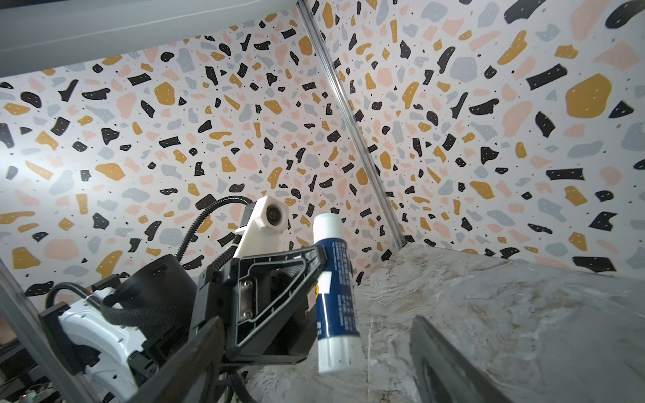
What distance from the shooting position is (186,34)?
0.700m

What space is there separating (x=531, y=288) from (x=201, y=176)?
887mm

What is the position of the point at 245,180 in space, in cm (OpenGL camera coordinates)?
(-23.8, 5.9, -75.1)

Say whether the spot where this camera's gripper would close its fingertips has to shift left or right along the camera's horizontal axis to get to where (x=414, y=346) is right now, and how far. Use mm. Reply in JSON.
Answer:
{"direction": "right", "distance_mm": 40}

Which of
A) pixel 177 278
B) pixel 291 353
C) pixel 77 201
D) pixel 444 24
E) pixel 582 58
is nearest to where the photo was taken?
pixel 291 353

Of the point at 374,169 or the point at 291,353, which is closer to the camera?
the point at 291,353

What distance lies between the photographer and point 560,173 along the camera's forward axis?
0.461 m

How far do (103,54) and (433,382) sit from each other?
0.939 m

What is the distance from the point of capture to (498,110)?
0.504 meters

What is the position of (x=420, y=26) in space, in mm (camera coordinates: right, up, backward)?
(257, 403, -562)

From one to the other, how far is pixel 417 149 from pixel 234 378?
712 millimetres

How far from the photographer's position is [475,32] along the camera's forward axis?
48.0 cm

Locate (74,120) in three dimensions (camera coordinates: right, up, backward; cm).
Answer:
(-63.3, 19.3, -58.8)

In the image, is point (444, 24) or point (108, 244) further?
point (108, 244)

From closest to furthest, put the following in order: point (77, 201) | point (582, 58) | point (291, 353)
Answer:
point (291, 353) → point (582, 58) → point (77, 201)

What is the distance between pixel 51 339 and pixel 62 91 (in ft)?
1.963

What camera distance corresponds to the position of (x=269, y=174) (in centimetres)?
78.2

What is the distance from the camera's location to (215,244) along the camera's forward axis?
70.1 centimetres

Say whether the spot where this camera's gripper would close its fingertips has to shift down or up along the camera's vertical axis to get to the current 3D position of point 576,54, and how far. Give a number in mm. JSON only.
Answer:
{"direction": "up", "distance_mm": 279}

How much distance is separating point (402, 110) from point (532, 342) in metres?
0.591

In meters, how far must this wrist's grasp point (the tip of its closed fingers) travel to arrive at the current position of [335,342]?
0.037

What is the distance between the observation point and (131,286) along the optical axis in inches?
7.93

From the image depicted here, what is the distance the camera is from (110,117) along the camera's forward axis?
2.033 feet

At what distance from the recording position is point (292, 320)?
171 millimetres

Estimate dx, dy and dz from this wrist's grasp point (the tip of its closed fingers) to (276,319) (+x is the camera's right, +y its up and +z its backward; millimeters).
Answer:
(-26, -23, -53)

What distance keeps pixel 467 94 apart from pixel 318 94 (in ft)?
1.640

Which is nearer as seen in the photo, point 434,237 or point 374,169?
point 434,237
